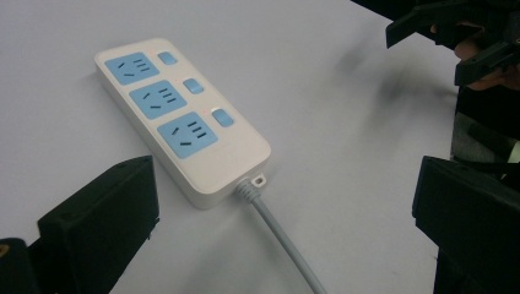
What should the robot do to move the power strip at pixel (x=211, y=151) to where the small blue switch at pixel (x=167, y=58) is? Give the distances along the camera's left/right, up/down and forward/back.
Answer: Left: 1.9 inches, up: 3.3 inches and forward: 1.8 inches
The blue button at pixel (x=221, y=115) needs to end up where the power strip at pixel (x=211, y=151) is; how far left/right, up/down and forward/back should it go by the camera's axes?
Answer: Left: 0.2 inches, down: 1.1 inches and back: 0.9 inches
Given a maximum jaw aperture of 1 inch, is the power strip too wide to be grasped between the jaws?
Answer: Yes
